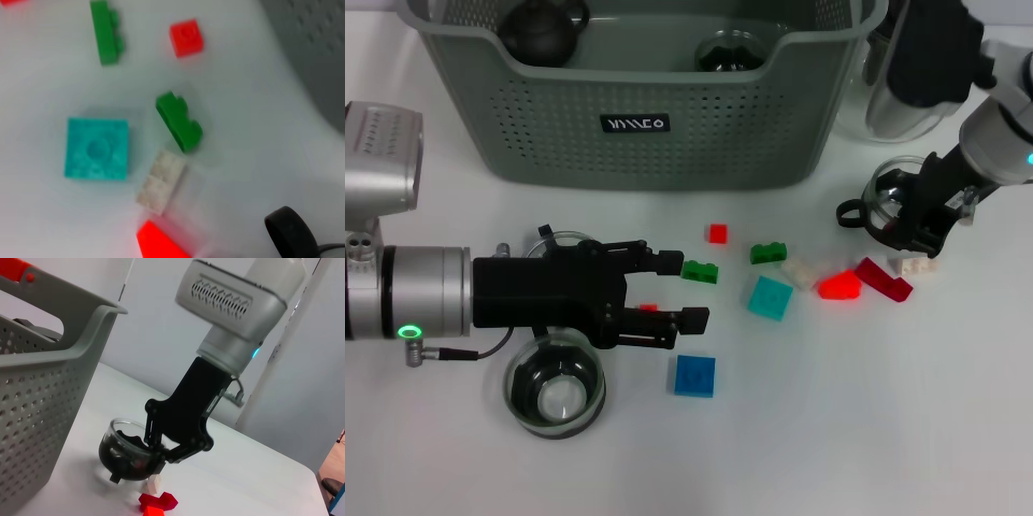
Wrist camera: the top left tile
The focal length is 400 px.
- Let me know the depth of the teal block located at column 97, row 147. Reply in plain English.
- The teal block located at column 97, row 147 appears at a camera distance of 8.3 inches.
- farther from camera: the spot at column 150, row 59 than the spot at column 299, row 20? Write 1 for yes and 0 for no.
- 1
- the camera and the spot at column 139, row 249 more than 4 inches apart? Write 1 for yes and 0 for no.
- 1
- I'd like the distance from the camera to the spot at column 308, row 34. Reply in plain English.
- Looking through the camera, the spot at column 308, row 34 is about 7.8 inches away.
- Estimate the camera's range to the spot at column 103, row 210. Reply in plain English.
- The range from the camera to the spot at column 103, row 210 is 8.4 inches.
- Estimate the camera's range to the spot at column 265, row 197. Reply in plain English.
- In this image, the depth of the spot at column 265, row 197 is roughly 8.6 inches.
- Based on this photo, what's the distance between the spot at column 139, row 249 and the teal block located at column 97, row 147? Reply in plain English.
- The actual distance between the spot at column 139, row 249 and the teal block located at column 97, row 147 is close to 2.3 inches.
